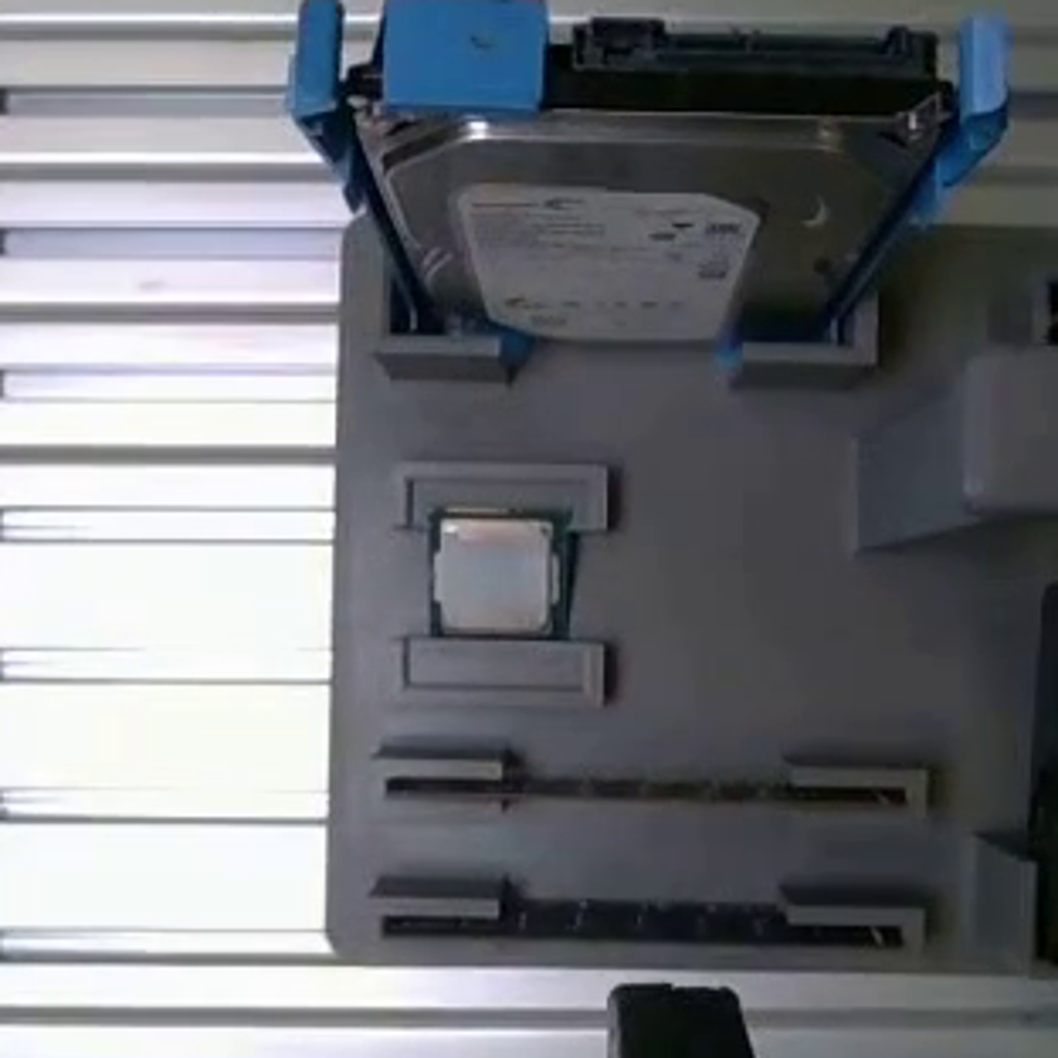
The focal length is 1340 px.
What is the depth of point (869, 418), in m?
0.366
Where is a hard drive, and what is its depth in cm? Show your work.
Position in the image: (635, 184)
Opposite edges: (333, 165), (939, 198)
Span in pixels = √((939 - 333)² + (198 - 165)²) = 607 px
True span ≈ 11.1 cm
Depth = focal length × true span / span in pixels = 1340 × 11.1 / 607 = 24.5 cm
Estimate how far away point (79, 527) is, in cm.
37.3
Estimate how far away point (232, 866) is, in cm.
37.2
